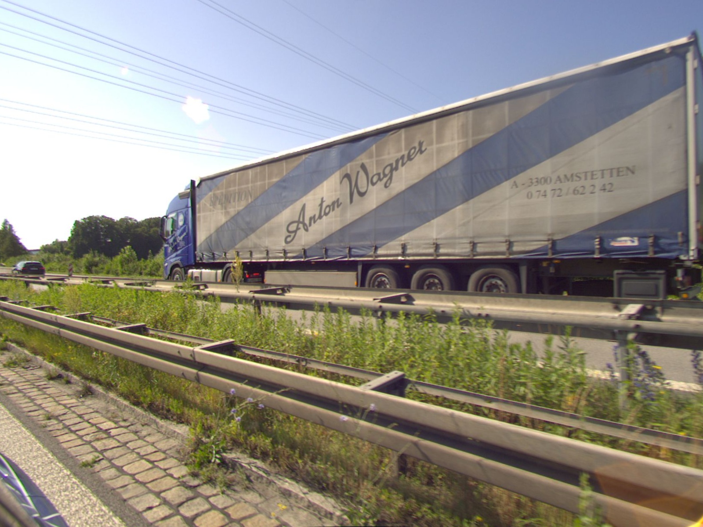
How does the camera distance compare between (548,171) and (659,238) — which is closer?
(659,238)

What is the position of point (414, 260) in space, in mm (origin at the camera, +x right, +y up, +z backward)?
(1339, 61, -9248)

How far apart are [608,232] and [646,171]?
97 cm

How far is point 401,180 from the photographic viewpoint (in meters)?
9.16

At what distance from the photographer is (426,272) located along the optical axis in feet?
29.4

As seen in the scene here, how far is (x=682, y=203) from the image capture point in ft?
19.3

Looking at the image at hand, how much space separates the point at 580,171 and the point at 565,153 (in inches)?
14.3

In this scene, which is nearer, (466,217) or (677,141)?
(677,141)

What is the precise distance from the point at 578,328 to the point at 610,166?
443 cm

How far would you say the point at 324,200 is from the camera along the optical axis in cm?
1072

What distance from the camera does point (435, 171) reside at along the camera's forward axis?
8561mm

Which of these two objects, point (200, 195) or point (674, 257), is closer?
point (674, 257)

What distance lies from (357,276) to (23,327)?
674 centimetres

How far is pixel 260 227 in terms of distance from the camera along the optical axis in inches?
485

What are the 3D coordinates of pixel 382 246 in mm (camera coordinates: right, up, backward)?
(672, 354, -9443)

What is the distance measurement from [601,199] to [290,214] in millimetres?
7310

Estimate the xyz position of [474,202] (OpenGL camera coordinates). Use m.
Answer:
(2.27, 1.10, -8.05)

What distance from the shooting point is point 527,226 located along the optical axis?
24.0 ft

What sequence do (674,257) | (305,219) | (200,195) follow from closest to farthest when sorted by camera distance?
(674,257) < (305,219) < (200,195)

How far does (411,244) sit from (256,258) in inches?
210

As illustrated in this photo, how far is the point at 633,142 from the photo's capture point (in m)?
6.32

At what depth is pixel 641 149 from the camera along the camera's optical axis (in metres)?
6.25

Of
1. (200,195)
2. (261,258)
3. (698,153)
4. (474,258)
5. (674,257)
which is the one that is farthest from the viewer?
(200,195)
